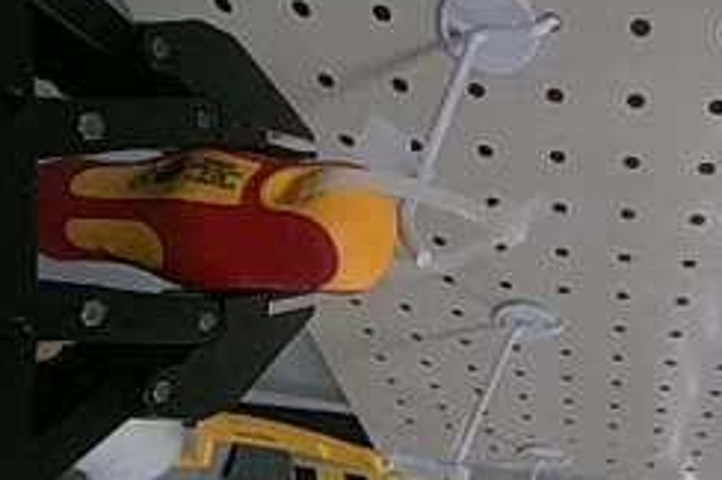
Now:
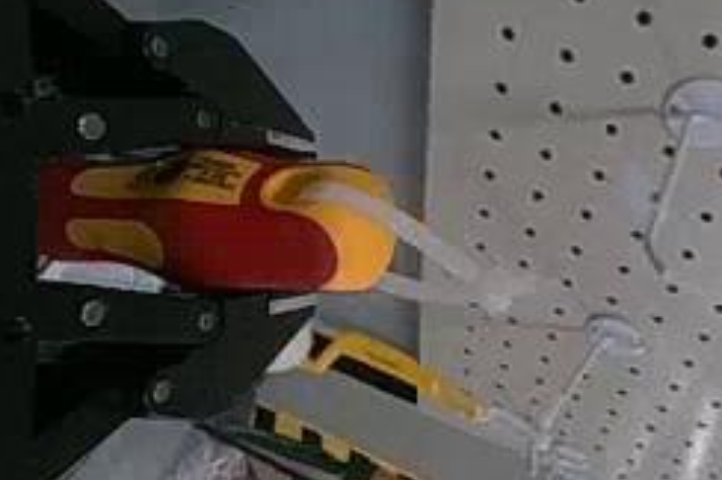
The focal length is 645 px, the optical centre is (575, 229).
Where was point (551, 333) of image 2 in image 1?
[463, 338]
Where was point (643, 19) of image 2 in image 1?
out of view
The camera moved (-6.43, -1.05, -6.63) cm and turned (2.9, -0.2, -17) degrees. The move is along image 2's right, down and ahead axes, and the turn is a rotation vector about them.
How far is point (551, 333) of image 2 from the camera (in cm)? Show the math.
Same point in image 1: (463, 338)
Lens distortion: small
Without the rotation = (463, 338) rotated by (-2.9, 0.2, 17) degrees = (432, 334)
Parallax in x = 432 − 551 = -119 px
Pixels from centre = 432 − 575 = -143 px
Depth = (focal length × move right − pixels from centre × move ahead) / parallax = (645 × (-6.43) − (-143) × (-6.63)) / (-119) = (-4147.35 − 948.09) / (-119) = -5095.44 / (-119) = 42.8 cm
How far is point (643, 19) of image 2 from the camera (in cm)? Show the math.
Same point in image 1: out of view, so can't triangulate
Depth by eye ≈ 26.7 cm
